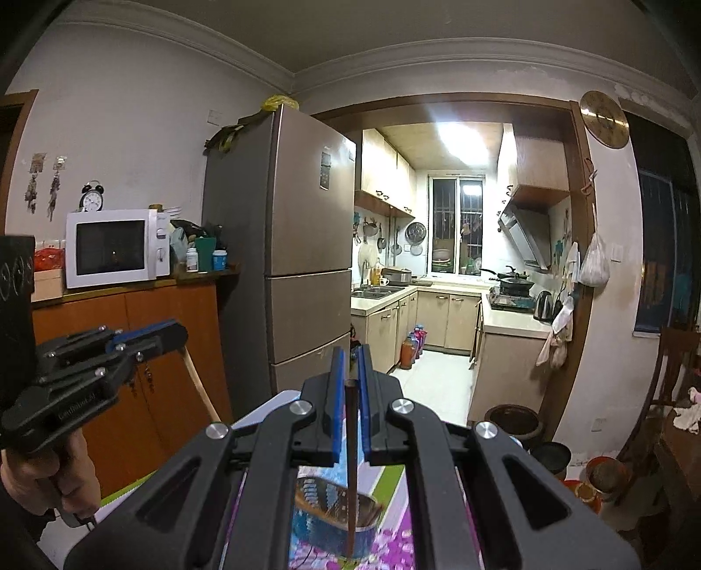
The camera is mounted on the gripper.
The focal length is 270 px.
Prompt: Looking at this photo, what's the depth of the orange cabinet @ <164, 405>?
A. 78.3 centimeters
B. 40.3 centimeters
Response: A.

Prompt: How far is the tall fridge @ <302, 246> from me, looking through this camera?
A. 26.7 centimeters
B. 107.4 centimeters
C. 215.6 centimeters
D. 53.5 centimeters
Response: B.

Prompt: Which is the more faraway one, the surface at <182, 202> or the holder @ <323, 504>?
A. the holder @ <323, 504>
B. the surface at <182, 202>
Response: B.

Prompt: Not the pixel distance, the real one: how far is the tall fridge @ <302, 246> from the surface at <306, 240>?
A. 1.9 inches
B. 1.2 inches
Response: B.

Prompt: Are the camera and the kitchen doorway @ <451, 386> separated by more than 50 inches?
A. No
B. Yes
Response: B.

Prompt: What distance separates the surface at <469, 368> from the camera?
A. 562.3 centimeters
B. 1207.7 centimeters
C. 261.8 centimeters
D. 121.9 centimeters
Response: C.

